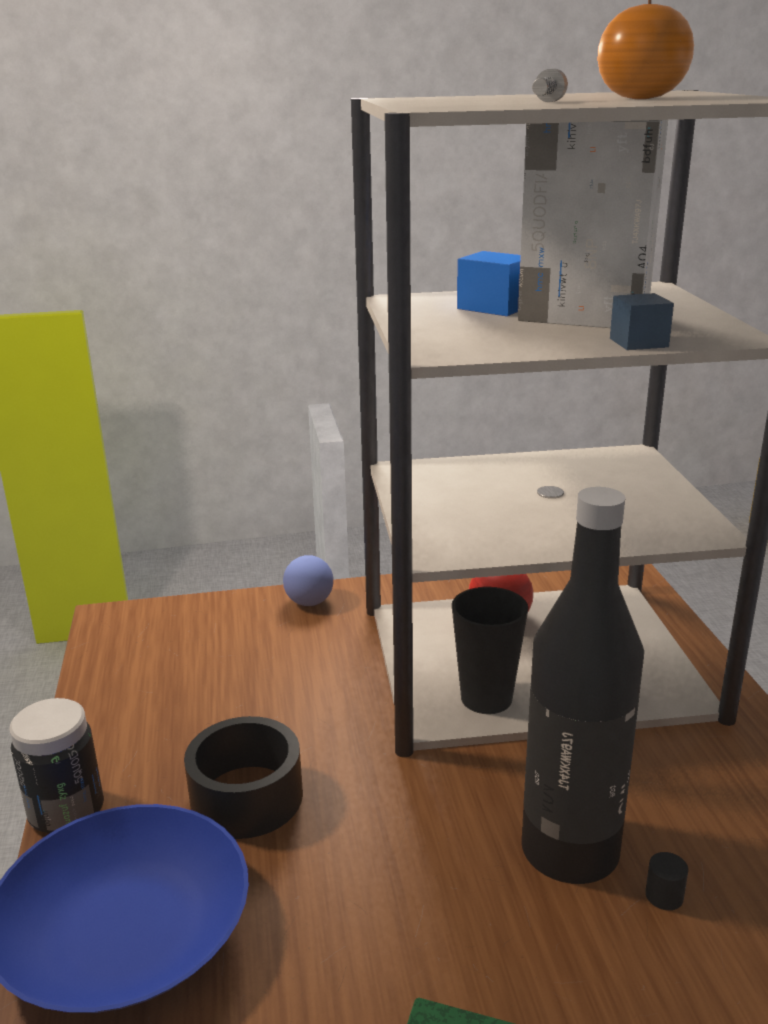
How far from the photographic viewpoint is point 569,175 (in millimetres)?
748

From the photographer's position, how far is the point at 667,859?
69.3cm

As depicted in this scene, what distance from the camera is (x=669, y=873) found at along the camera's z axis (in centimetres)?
68.1

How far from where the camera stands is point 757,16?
290.6 centimetres

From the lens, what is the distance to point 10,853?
199.2cm

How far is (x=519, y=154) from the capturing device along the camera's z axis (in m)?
2.926

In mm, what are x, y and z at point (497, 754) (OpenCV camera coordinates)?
(100, 215, 844)

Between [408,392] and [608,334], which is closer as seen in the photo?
[408,392]

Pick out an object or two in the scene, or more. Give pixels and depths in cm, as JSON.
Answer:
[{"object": "box", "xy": [588, 217], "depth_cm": 75.6}, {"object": "cup", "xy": [488, 646], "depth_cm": 84.0}]

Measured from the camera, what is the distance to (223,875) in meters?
0.700

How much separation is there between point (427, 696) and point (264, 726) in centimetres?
17.2

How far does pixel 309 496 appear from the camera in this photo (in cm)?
325.8

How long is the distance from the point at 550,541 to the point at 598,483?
136mm

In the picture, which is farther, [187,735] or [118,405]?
[118,405]

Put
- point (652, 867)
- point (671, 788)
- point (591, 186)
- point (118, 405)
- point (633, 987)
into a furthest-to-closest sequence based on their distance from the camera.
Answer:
1. point (118, 405)
2. point (671, 788)
3. point (591, 186)
4. point (652, 867)
5. point (633, 987)

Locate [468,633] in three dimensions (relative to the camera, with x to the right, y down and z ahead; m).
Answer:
(0.075, 0.107, 0.841)

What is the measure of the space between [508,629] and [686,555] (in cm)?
16.3

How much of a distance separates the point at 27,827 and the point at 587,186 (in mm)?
681
